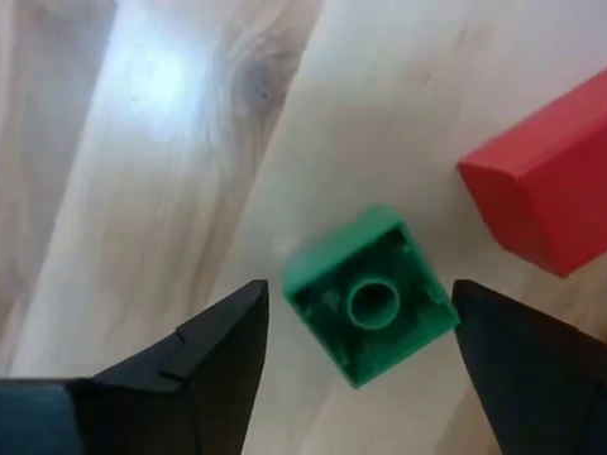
distance from the small green block at <369, 297> to point <582, 157>: 2 inches
point <63, 156> distance from viewpoint: 4 inches
further back: the small green block at <369, 297> or point <319, 346>: point <319, 346>
the red block at <596, 144> / point <319, 346> distance: 4 inches
camera range to the red block at <596, 144>: 3 inches
point <582, 157> depth (from camera): 3 inches
point <583, 290> vs point <87, 142> closest: point <87, 142>
